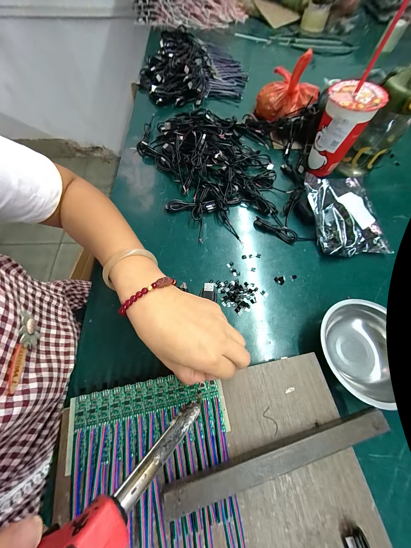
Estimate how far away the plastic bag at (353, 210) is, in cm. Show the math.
Edge pixels: (306, 174), (391, 253)
Physical size: about 21.7 cm
Size in pixels = sqrt((391 - 306)^2 + (253 - 174)^2) = 116 px
Focal length: about 200 px
Distance from the camera = focal length * physical size / size in pixels = 200 * 21.7 / 116 = 37.4 cm
